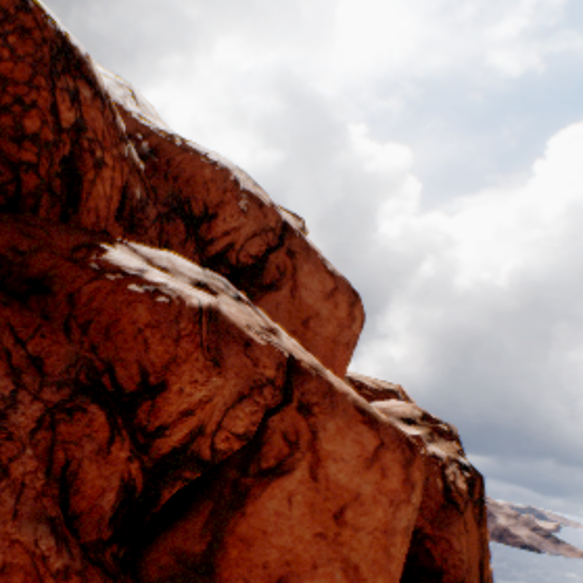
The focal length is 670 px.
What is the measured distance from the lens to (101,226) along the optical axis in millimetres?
22355

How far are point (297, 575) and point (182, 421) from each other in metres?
6.83

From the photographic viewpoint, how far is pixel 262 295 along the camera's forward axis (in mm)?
34212

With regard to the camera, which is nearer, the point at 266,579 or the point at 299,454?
the point at 266,579

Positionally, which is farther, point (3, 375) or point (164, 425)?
point (164, 425)

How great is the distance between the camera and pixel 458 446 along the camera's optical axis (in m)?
39.0

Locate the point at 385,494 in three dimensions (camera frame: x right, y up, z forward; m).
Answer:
(3.15, -6.88, 22.24)

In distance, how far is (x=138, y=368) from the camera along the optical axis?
15669mm

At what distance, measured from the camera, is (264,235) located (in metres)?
33.5

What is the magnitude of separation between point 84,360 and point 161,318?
85.9 inches

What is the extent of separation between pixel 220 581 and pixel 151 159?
63.8ft

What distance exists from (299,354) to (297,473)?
3.97m

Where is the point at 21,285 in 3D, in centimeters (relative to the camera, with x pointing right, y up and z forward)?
(-654, 14, 1588)

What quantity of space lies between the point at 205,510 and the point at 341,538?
16.4 ft

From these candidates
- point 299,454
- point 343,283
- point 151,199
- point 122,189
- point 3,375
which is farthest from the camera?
point 343,283

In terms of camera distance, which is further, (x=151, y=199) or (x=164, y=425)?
(x=151, y=199)

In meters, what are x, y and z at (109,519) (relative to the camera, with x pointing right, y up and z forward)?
(-4.15, -5.15, 14.22)

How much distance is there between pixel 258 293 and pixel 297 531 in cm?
1638

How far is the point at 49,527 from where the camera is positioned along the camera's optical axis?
1186 cm

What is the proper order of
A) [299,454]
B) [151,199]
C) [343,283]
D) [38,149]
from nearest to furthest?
[38,149], [299,454], [151,199], [343,283]

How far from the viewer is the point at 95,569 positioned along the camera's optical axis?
13.3 meters

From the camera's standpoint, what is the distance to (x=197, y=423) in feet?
53.5

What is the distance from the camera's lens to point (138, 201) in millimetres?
26811
